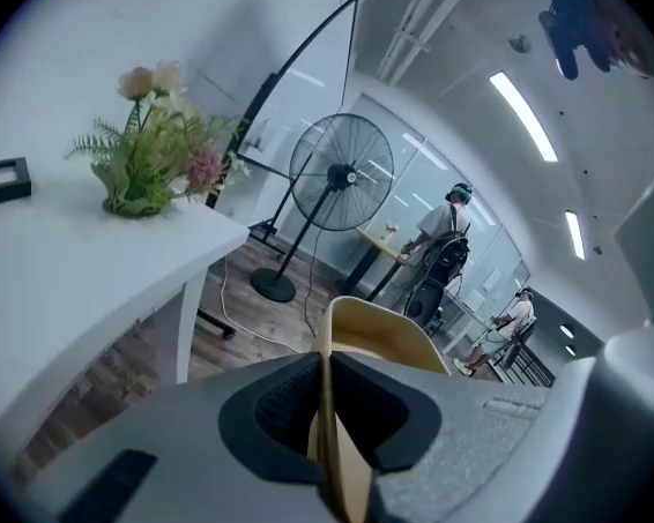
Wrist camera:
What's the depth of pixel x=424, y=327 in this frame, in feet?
4.5 ft.

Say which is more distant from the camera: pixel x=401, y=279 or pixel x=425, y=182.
Pixel x=425, y=182.

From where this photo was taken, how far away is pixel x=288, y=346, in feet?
3.3 ft.

